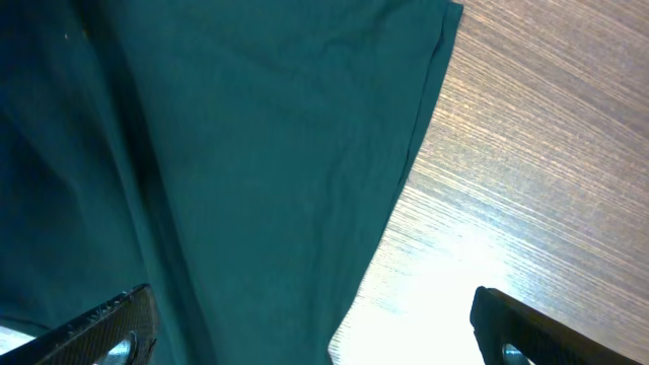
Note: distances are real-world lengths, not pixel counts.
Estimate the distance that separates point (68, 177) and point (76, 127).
4.0cm
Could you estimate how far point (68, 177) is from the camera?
25.1cm
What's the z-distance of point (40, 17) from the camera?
24.5cm
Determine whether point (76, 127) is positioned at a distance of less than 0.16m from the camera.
no
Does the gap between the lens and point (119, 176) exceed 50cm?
no
